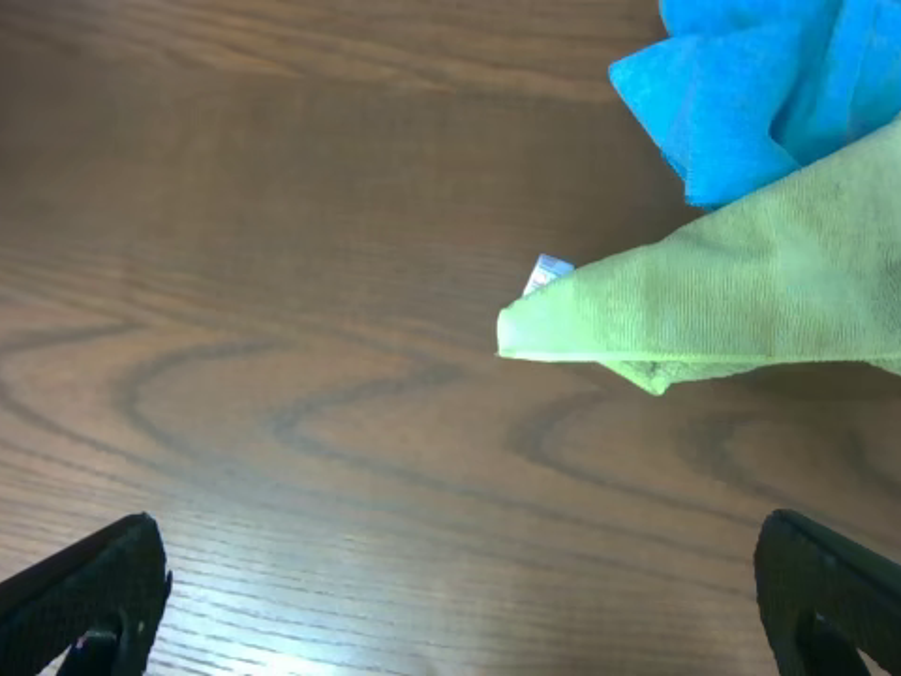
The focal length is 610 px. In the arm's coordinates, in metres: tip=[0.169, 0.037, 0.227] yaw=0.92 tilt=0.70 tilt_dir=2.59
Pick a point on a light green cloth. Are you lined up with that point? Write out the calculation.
Light green cloth: pixel (871, 263)
Going straight down, the gripper lands at: (486, 520)
Error right in the image ≈ 0.192 m
Error up in the image ≈ 0.125 m
Image right, in the arm's axes = (cos(yaw), sin(yaw)) = (cos(0.92), sin(0.92)) = (0.606, 0.796)
Image up, in the arm's axes = (-sin(yaw), cos(yaw)) = (-0.796, 0.606)
Move = error right × image right + error up × image up = 0.192 × (0.606, 0.796) + 0.125 × (-0.796, 0.606) = (0.017, 0.229) m
Goal = tip + move = (0.169, 0.037) + (0.017, 0.229) = (0.186, 0.266) m
Length of the move = √(0.017² + 0.229²) = 0.230 m
Lined up (within 0.02 m)? 0.230 ≥ 0.02, so no
